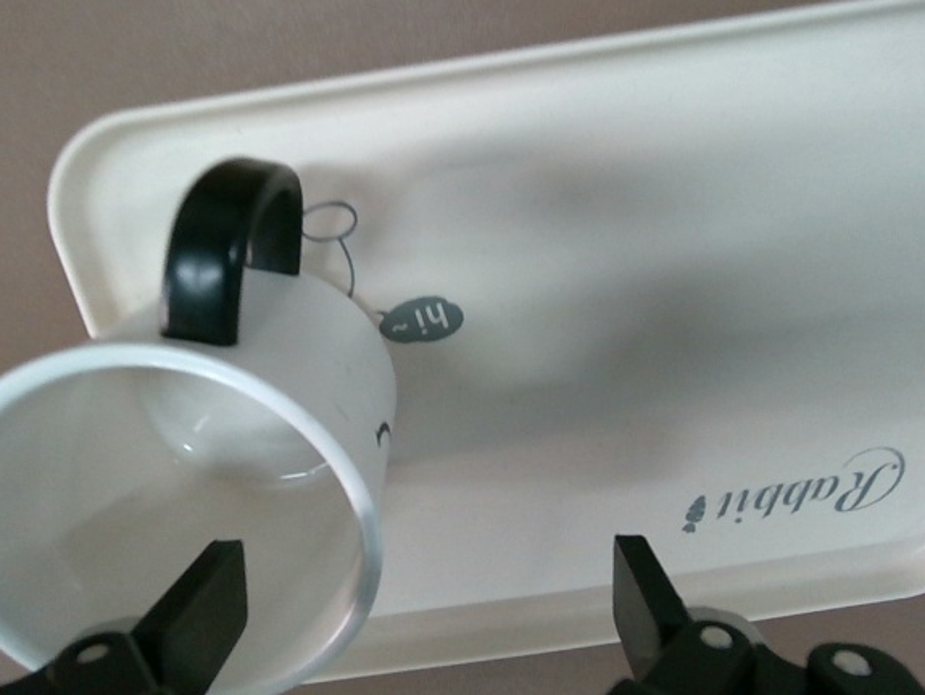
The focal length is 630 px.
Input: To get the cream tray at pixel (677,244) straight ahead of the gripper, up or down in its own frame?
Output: up
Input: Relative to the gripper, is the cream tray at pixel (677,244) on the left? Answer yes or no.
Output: No.
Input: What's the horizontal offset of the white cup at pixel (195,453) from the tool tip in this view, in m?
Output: left: 0.084
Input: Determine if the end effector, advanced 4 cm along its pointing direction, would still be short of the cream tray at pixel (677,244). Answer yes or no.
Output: Yes.
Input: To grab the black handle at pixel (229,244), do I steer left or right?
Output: left
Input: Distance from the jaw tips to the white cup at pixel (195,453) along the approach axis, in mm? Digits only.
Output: 48
